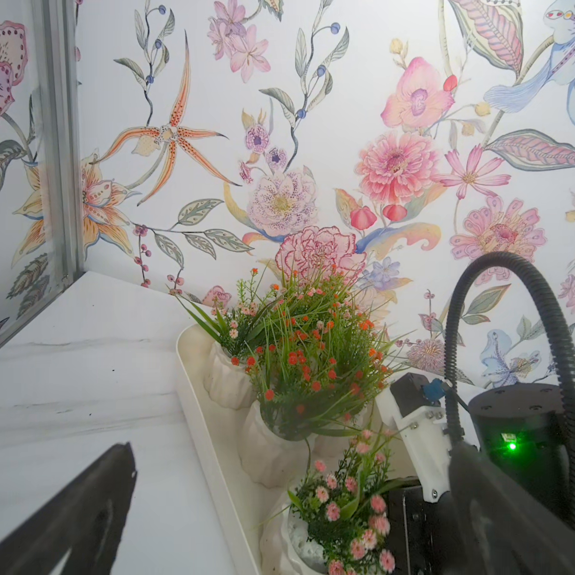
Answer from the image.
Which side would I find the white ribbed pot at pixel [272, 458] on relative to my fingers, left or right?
left

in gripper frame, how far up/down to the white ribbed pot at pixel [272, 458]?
Down: 253 millimeters

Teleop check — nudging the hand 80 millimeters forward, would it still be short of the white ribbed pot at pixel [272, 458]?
Yes

